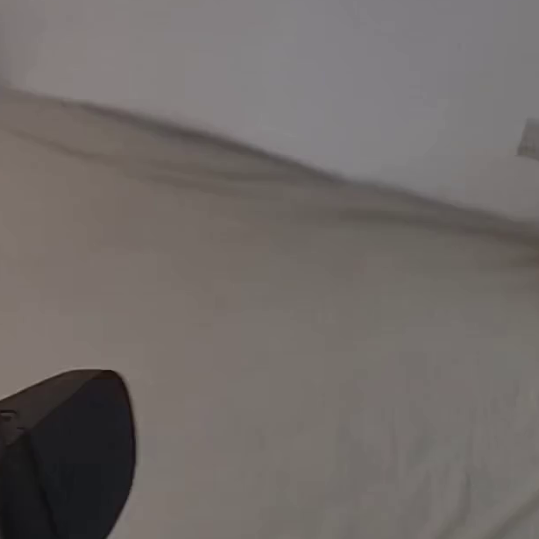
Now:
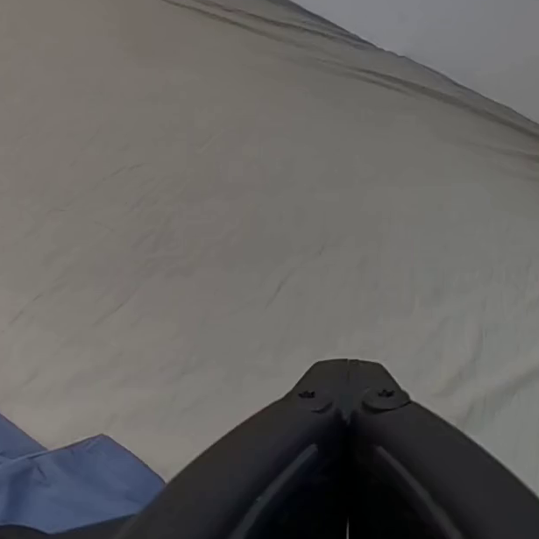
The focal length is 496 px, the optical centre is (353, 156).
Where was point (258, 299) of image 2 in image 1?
[242, 490]
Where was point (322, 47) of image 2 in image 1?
[287, 194]
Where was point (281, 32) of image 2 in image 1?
[245, 186]
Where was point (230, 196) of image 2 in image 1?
[206, 387]
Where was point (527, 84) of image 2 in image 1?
[498, 184]
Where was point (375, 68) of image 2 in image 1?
[343, 205]
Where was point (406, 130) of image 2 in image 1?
[378, 269]
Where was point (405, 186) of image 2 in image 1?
[381, 335]
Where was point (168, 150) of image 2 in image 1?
[142, 347]
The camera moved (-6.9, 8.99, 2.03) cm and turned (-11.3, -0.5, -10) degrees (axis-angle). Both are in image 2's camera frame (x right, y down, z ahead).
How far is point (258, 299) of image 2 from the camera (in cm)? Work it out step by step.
Same point in image 1: (242, 490)
Lens distortion: too large to triangulate
Depth by eye ≈ 47.4 cm
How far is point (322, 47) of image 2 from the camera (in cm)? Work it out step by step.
Same point in image 1: (287, 194)
Lens distortion: small
With the camera's turn undone = (287, 194) rotated by (11.3, 0.5, 10) degrees = (294, 85)
Parallax in y = 85 - 47 = 38 px
Pixels from centre = 85 - 156 = -71 px
Depth = (focal length × move down - pixels from centre × move ahead) / parallax = (496 × 8.99 - (-71) × 2.03) / 38 = (4459.04 - (-144.13)) / 38 = 4603.17 / 38 = 121.1 cm
